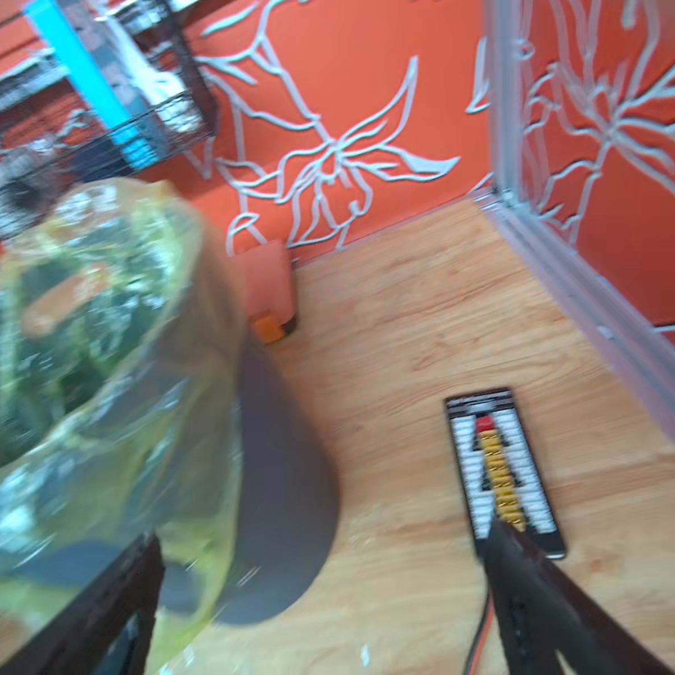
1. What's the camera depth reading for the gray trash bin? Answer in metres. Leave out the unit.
0.305
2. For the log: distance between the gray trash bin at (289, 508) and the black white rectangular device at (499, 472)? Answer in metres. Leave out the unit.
0.184
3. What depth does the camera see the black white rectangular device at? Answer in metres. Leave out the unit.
0.330
